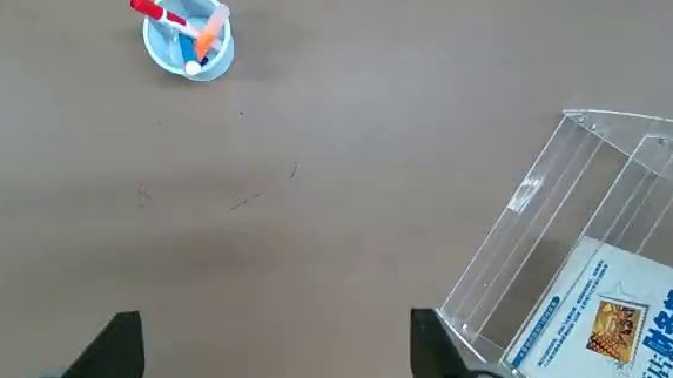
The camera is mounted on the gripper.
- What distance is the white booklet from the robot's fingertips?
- Close to 0.431 m.
